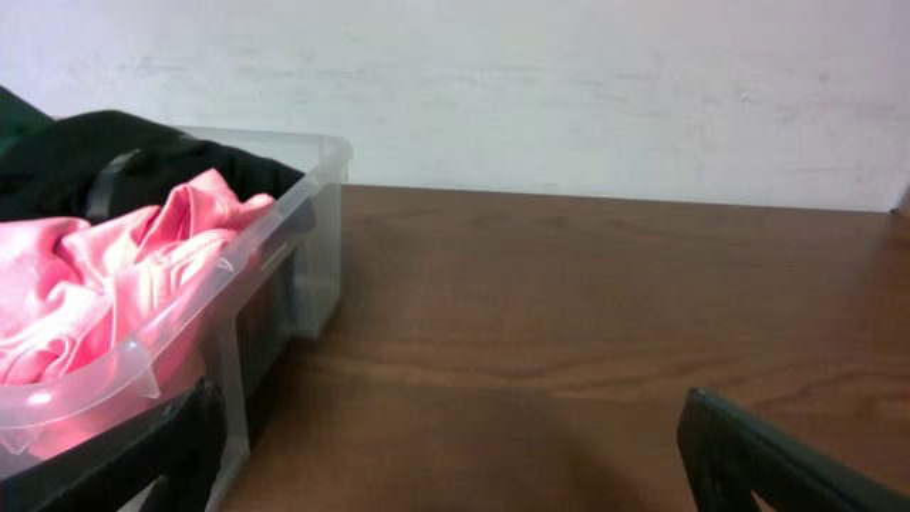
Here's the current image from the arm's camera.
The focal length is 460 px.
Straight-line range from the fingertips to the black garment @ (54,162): 330 mm.
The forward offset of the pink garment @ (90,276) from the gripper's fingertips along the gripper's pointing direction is 135 mm.
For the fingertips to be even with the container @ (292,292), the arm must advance 217 mm.
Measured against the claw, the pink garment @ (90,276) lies left.
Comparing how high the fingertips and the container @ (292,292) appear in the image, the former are lower.
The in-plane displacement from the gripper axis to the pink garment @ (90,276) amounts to 185 mm left and 36 mm down.
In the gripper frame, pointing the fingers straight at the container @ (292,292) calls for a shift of 115 mm left and 91 mm down.
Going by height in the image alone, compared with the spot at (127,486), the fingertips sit higher.
